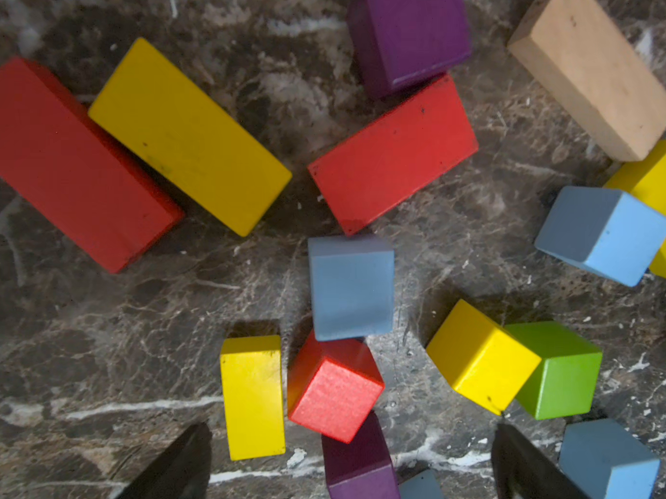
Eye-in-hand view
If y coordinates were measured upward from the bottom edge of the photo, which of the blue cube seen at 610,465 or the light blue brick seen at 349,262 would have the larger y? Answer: the light blue brick
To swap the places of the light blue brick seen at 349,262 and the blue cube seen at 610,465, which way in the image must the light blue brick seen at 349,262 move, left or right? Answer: right
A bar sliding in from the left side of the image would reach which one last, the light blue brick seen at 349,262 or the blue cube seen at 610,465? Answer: the blue cube
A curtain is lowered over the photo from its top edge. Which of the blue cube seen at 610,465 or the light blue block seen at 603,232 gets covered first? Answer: the light blue block
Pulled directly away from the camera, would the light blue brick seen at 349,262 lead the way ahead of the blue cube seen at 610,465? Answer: no
